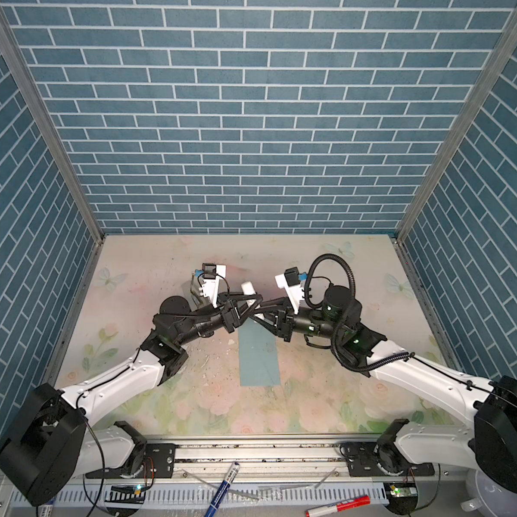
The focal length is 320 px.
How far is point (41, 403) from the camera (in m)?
0.435
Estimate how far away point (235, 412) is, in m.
0.829
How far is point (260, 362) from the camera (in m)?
0.919
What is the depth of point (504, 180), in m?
0.797
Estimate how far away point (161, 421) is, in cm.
81.4
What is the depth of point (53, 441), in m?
0.413
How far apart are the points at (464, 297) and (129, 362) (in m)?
0.933
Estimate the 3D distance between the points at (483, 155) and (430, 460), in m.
0.785
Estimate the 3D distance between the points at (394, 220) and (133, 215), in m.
1.014
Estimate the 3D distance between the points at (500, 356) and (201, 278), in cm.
78.2
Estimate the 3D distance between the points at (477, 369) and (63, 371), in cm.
116.7
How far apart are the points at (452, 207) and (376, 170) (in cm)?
25.8
